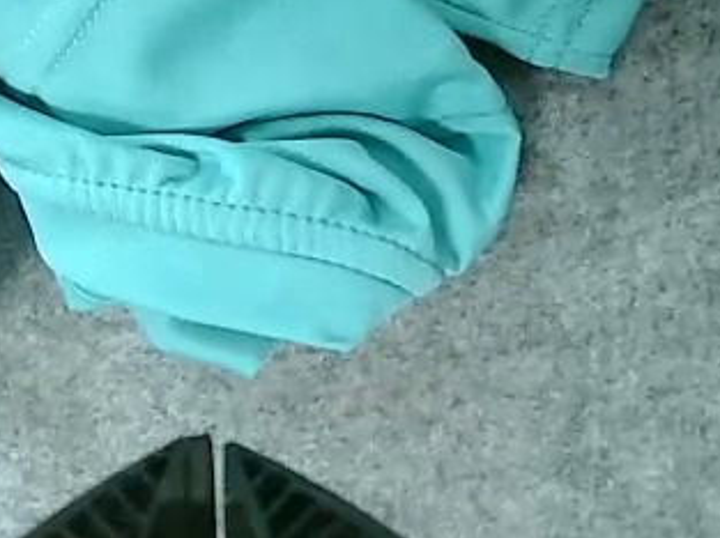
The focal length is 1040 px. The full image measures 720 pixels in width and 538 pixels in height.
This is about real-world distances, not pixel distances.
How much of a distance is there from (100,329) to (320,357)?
0.060m

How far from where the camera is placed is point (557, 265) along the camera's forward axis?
249mm

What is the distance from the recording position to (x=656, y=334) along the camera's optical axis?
9.76 inches

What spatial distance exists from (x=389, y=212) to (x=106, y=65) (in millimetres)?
64

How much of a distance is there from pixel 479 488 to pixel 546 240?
2.52 inches

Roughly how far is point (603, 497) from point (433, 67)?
0.113 metres

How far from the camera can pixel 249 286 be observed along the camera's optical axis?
20.9 cm

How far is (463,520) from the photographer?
26.2 centimetres

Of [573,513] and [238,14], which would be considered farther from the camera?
[573,513]

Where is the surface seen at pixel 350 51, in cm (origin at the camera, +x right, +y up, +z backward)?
(-0.2, 4.3, -20.8)

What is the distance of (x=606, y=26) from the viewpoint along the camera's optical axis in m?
0.232

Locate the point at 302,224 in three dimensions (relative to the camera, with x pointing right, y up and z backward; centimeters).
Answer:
(-1.2, 0.9, -20.7)

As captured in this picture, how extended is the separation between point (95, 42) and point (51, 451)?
0.131 meters

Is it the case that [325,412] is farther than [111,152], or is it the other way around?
[325,412]

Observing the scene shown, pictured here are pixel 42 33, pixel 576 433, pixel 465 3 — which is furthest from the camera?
pixel 576 433

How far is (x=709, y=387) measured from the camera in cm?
24.7

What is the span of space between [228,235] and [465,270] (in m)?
0.071

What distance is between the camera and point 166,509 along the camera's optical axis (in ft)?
0.380

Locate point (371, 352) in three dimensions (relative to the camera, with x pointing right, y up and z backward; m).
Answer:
(0.003, -0.021, -0.260)

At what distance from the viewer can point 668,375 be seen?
0.249m

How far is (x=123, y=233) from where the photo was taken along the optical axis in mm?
207

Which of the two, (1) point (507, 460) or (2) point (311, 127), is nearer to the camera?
(2) point (311, 127)

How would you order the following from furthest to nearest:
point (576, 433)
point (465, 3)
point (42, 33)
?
point (576, 433)
point (465, 3)
point (42, 33)
